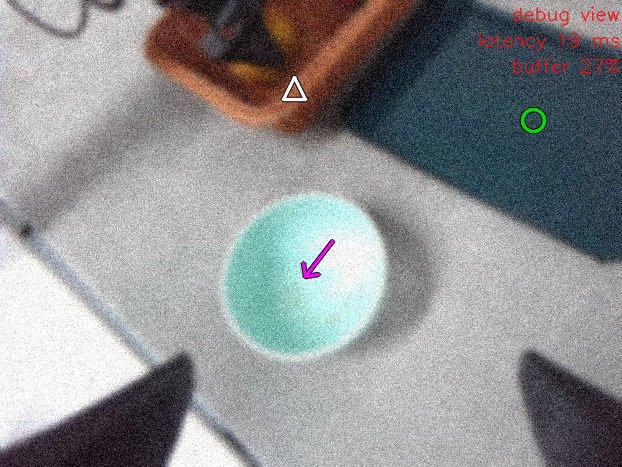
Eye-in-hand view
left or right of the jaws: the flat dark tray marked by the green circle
right
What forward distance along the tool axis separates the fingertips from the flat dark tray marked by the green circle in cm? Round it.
about 29 centimetres
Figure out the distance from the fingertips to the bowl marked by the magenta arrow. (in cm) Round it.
about 27 centimetres
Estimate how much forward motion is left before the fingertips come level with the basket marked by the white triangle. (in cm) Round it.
about 30 centimetres
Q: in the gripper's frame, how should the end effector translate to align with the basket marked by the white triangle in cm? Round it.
left by 5 centimetres, up by 5 centimetres
